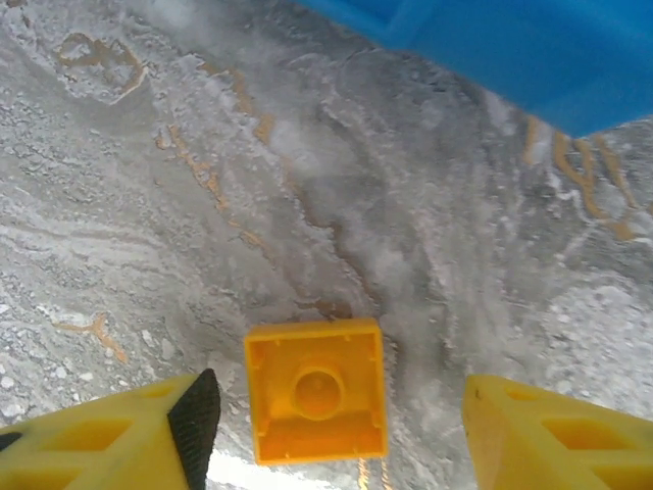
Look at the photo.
Prompt: Is the camera more than 5.6 centimetres away from pixel column 288, row 215?
Response: Yes

Prompt: Give an estimate of the distance between the orange brick at pixel column 316, row 403 and pixel column 168, row 241. A rough figure will do.
Response: 6 centimetres

Prompt: From the camera, how far is the orange brick at pixel column 316, row 403? A rough figure will do.
Response: 9 centimetres

Prompt: how far is pixel column 353, row 18 from pixel column 485, row 20 in real life
A rough figure will do.
Response: 3 centimetres

Prompt: For this image, determine the depth of pixel column 344, row 53. A rough figure will do.
Response: 10 centimetres

Prompt: Pixel column 168, row 241 — depth? A rough figure will do.
Response: 10 centimetres

Prompt: I want to know how far pixel column 485, row 20 is from the camera. A rough figure will do.
Response: 6 centimetres

